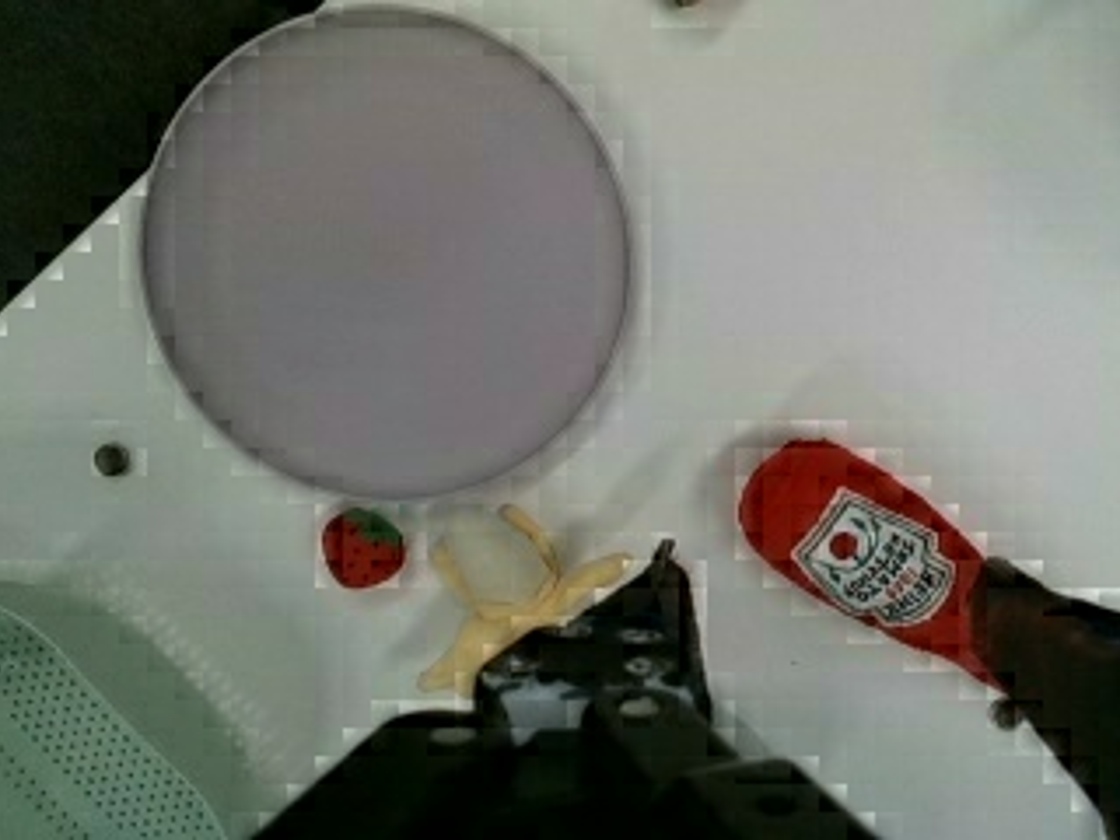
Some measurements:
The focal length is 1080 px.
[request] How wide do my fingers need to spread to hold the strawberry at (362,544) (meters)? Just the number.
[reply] 0.044
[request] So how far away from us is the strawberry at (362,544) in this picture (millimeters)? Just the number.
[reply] 552
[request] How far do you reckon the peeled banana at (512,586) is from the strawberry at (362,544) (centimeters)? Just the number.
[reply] 8.0
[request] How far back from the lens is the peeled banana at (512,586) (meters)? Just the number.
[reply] 0.549
